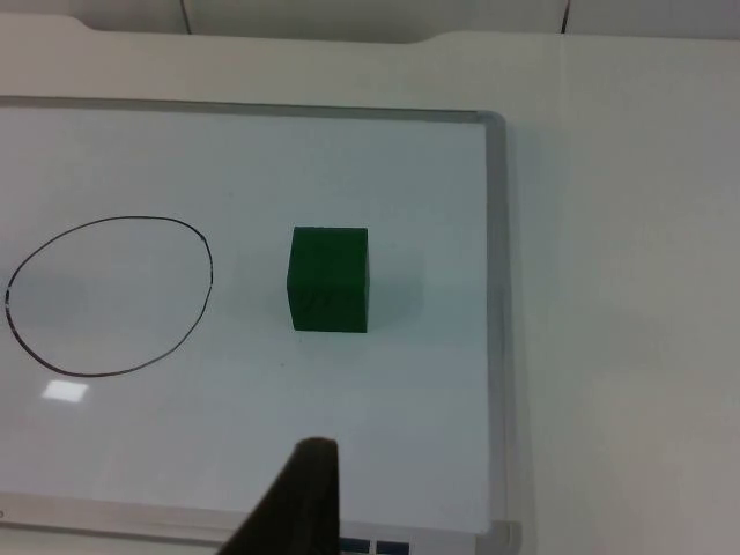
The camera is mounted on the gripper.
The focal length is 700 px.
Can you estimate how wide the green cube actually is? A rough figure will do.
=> 5 cm.
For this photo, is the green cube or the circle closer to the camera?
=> The green cube.
